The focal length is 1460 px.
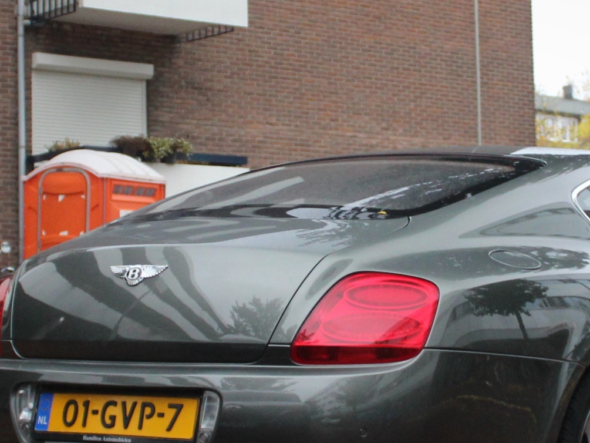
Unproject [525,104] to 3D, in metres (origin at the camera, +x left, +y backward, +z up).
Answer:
(-3.98, -25.06, 2.03)

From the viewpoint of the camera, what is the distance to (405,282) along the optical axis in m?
3.97

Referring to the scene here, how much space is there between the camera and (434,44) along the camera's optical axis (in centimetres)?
2394

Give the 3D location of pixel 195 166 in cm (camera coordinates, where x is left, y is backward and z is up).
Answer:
(133, -1987, 74)

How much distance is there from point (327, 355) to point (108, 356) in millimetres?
674

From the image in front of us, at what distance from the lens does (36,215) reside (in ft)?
61.0

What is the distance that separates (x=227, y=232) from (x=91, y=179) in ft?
44.1

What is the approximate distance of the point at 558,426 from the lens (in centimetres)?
420

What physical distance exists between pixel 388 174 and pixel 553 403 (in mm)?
1047

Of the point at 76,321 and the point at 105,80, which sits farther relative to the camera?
the point at 105,80

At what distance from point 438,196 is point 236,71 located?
17338 mm

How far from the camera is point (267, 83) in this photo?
21985mm

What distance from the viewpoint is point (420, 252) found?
13.4ft

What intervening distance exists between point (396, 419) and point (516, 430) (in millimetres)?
436

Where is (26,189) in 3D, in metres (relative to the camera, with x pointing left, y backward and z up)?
(3.39, -18.86, 0.40)

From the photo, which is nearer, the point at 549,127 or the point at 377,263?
the point at 377,263

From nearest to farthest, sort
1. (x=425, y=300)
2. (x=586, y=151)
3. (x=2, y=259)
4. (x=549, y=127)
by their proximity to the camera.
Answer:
(x=425, y=300) < (x=586, y=151) < (x=2, y=259) < (x=549, y=127)

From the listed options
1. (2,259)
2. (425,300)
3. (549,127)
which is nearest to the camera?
(425,300)

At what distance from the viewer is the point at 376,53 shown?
23.2m

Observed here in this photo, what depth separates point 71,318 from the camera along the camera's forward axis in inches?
168

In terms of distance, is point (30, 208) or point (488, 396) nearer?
point (488, 396)

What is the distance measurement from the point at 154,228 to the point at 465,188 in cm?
97

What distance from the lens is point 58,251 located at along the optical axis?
451cm
